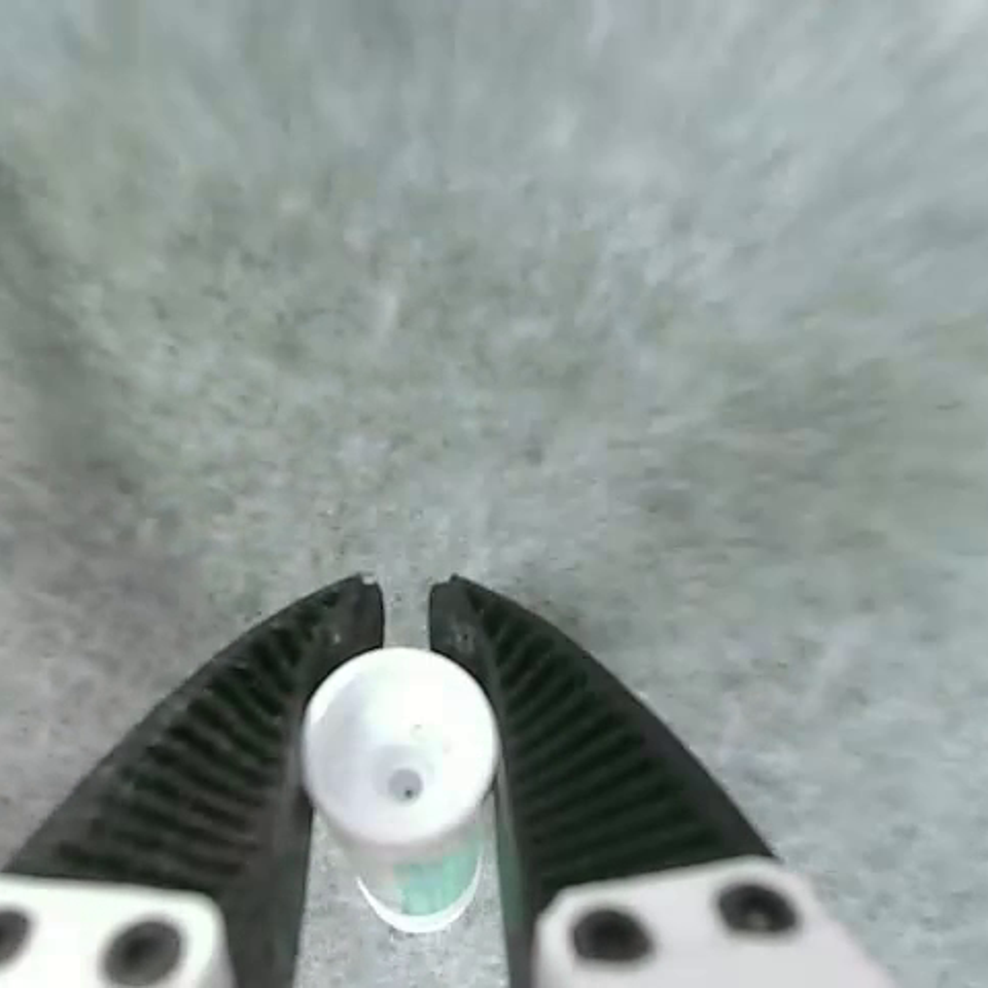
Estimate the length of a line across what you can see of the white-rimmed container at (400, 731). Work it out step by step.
Actual size ≈ 2.0 cm
Opposite edges: (309, 790), (488, 790)
Size in the image = 488 - 309 = 179 px
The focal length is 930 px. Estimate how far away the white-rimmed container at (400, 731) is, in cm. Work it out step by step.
Distance = focal length × actual size / size in the image = 930 × 2.0 / 179 = 10.4 cm
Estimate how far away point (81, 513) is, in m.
0.153
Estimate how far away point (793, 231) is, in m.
0.126
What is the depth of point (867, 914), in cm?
18.9
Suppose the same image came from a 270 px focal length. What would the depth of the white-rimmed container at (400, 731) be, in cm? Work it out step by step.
Distance = focal length × actual size / size in the image = 270 × 2.0 / 179 = 3.0 cm
